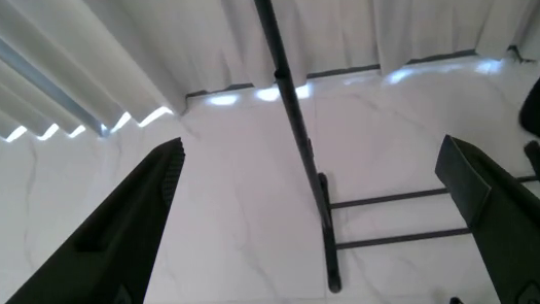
<question>The point at column 367, row 189 is how far from the point at column 363, row 23?
(A) 35cm
(B) 65cm
(C) 224cm
(D) 121cm</question>
<answer>B</answer>
<question>The point at column 337, row 167 is how far from the point at column 35, row 31?
(A) 64cm
(B) 118cm</question>
<answer>B</answer>
<question>The point at column 235, row 175 is how far from the point at column 191, row 293?
(A) 21cm
(B) 45cm</question>
<answer>B</answer>
<question>From the camera, how far is the point at column 389, row 80?
(A) 65cm
(B) 139cm
(C) 297cm</question>
<answer>B</answer>
